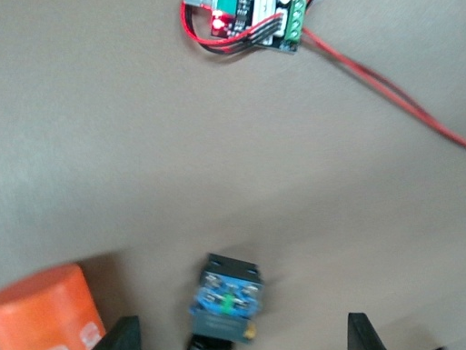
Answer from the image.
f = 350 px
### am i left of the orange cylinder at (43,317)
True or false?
False.

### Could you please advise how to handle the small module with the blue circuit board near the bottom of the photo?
Hold it gently by its edges and avoid touching the exposed electronic parts.

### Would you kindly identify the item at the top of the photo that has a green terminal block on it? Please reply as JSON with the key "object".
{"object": "circuit board"}

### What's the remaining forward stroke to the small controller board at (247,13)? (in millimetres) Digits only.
35

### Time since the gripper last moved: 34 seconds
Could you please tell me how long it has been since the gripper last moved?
It has been 34 seconds since the gripper last moved.

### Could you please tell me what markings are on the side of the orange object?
Small whitish patches

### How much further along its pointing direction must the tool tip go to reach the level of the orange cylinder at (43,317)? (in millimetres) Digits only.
12

